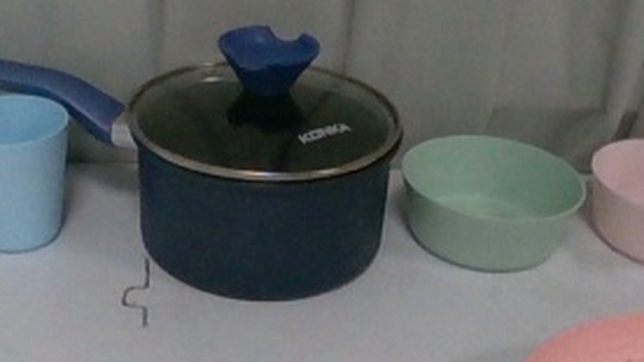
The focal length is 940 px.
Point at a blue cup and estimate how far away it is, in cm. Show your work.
Pixel: (17, 178)
Opposite edges: (7, 94), (7, 251)
Size in pixels = 251 - 94 = 157 px
Physical size ≈ 10.2 cm
Distance = focal length * physical size / size in pixels = 940 * 10.2 / 157 = 61.1 cm
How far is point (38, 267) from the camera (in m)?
0.598
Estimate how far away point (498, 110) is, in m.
0.671
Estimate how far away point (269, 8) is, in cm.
62.1
